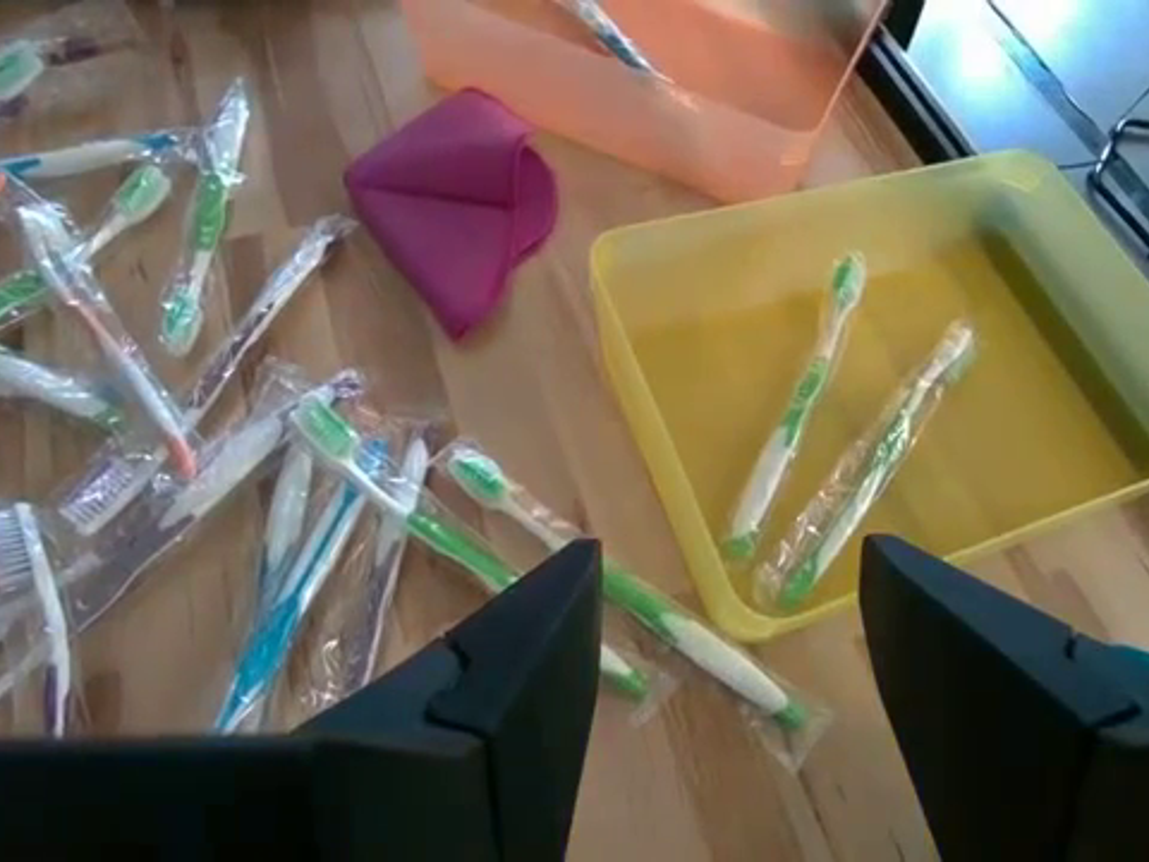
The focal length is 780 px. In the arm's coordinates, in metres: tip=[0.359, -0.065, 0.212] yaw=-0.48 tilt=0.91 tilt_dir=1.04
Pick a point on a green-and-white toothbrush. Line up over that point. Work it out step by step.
Green-and-white toothbrush: pixel (951, 360)
Going straight down, the gripper lands at: (658, 775)
Gap right in the image: about 0.148 m
Gap up in the image: about 0.199 m
Image right, in the arm's axes = (cos(yaw), sin(yaw)) = (cos(-0.48), sin(-0.48)) = (0.887, -0.462)
Image up, in the arm's axes = (-sin(yaw), cos(yaw)) = (0.462, 0.887)
Move = gap right * image right + gap up * image up = 0.148 * (0.887, -0.462) + 0.199 * (0.462, 0.887) = (0.223, 0.108) m
New position = tip + move = (0.359, -0.065) + (0.223, 0.108) = (0.582, 0.043) m
Length of the move = sqrt(0.223^2 + 0.108^2) = 0.248 m
Lined up before the move (within 0.02 m)? 0.248 >= 0.02, so no
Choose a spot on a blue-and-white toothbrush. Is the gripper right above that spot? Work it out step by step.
Blue-and-white toothbrush: pixel (269, 642)
Going straight down, the gripper lands at: (658, 775)
Gap right in the image: about -0.148 m
Gap up in the image: about 0.040 m
Image right, in the arm's axes = (cos(yaw), sin(yaw)) = (cos(-0.48), sin(-0.48)) = (0.887, -0.462)
Image up, in the arm's axes = (-sin(yaw), cos(yaw)) = (0.462, 0.887)
Move = gap right * image right + gap up * image up = -0.148 * (0.887, -0.462) + 0.040 * (0.462, 0.887) = (-0.113, 0.104) m
New position = tip + move = (0.359, -0.065) + (-0.113, 0.104) = (0.246, 0.039) m
Length of the move = sqrt((-0.113)^2 + 0.104^2) = 0.154 m
Lined up (within 0.02 m)? 0.154 >= 0.02, so no
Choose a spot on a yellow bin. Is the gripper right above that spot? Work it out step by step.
Yellow bin: pixel (1095, 408)
Going straight down, the gripper lands at: (658, 775)
Gap right in the image: about 0.223 m
Gap up in the image: about 0.178 m
Image right, in the arm's axes = (cos(yaw), sin(yaw)) = (cos(-0.48), sin(-0.48)) = (0.887, -0.462)
Image up, in the arm's axes = (-sin(yaw), cos(yaw)) = (0.462, 0.887)
Move = gap right * image right + gap up * image up = 0.223 * (0.887, -0.462) + 0.178 * (0.462, 0.887) = (0.280, 0.055) m
New position = tip + move = (0.359, -0.065) + (0.280, 0.055) = (0.639, -0.010) m
Length of the move = sqrt(0.280^2 + 0.055^2) = 0.285 m
Lined up (within 0.02 m)? 0.285 >= 0.02, so no
